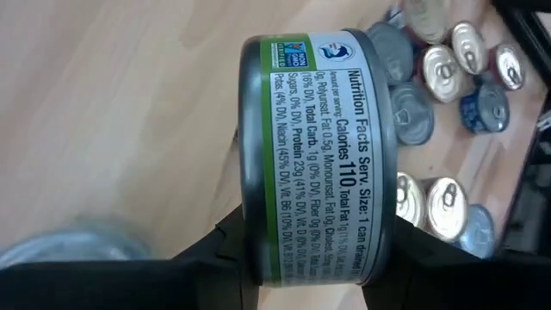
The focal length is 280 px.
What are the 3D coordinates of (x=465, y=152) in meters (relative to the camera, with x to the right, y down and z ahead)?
(0.307, -0.008, 0.454)

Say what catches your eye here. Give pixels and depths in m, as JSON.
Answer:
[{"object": "green-labelled tin", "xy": [314, 155], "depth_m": 0.066}]

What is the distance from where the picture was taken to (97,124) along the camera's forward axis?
0.20 metres

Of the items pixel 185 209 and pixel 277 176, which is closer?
pixel 277 176

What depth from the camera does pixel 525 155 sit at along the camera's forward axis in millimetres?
533

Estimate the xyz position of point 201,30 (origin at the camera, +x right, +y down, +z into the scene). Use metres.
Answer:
(-0.067, -0.110, 0.241)

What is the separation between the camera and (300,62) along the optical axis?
0.243 ft

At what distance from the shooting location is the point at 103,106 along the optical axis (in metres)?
0.21

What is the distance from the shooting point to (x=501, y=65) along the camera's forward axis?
1.494 ft

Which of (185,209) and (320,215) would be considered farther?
(185,209)

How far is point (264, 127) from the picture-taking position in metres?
0.07

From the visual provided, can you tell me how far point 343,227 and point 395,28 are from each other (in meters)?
0.37

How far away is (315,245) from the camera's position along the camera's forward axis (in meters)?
0.07

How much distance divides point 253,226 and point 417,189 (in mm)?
328

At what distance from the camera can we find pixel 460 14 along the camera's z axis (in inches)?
19.02

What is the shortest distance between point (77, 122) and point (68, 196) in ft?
0.17

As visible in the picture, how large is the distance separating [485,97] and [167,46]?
18.83 inches

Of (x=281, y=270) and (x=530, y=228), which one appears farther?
(x=530, y=228)
